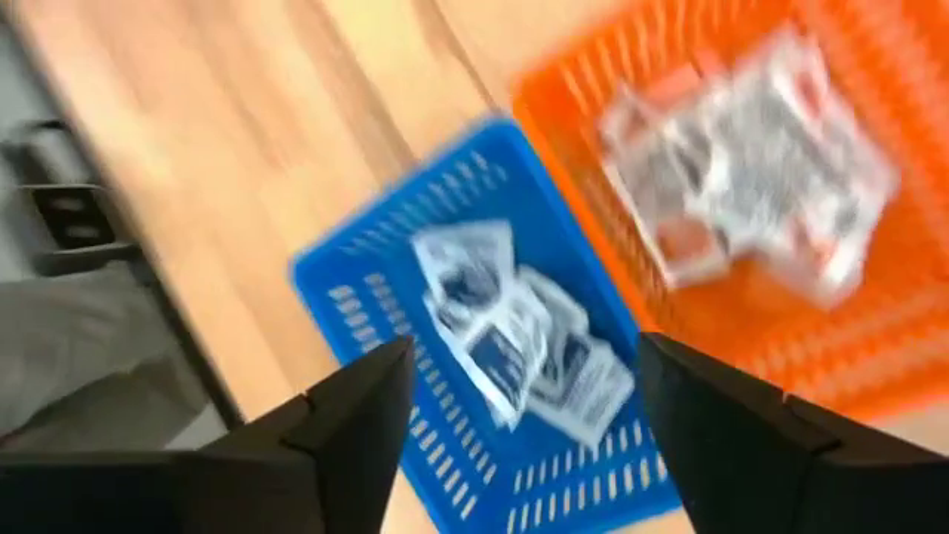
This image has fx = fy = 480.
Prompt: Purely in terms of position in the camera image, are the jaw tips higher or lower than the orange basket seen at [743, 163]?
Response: lower

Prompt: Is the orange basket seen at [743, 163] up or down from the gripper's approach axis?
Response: up

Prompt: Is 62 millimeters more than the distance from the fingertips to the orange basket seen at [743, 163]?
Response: no

